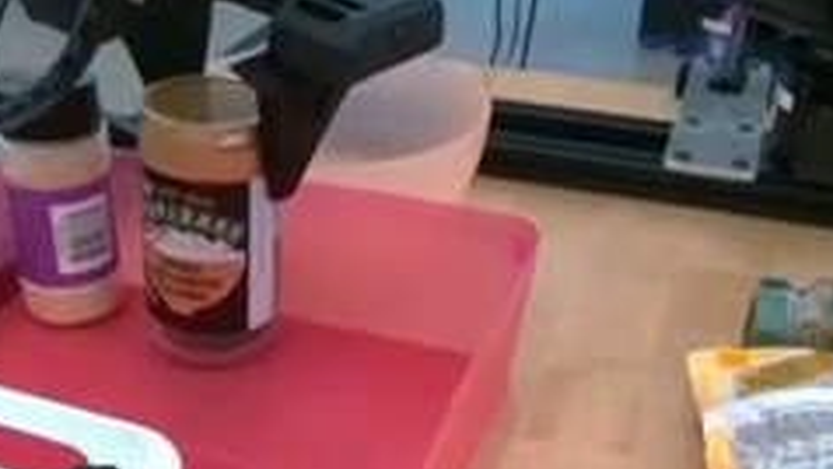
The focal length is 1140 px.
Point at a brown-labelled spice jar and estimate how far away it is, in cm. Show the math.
Location: (201, 236)
Edges: (210, 75), (210, 351)
Apparent size = 351 − 75 = 276 px
Physical size ≈ 11.5 cm
Depth = focal length × physical size / apparent size = 1140 × 11.5 / 276 = 47.5 cm
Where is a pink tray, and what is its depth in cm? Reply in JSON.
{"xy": [404, 397], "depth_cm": 47.6}
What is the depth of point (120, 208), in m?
0.536
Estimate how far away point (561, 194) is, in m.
0.643
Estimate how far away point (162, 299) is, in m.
0.475
